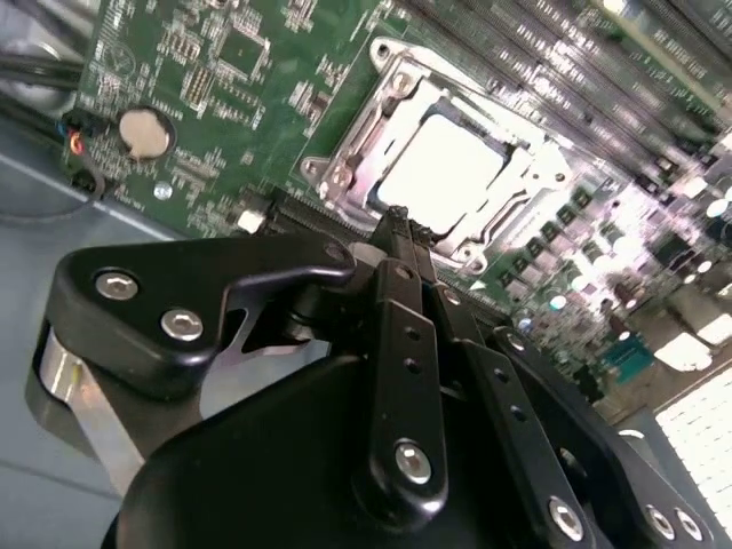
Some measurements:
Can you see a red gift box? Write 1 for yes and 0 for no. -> 0
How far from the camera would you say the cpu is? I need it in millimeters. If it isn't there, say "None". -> 191 mm
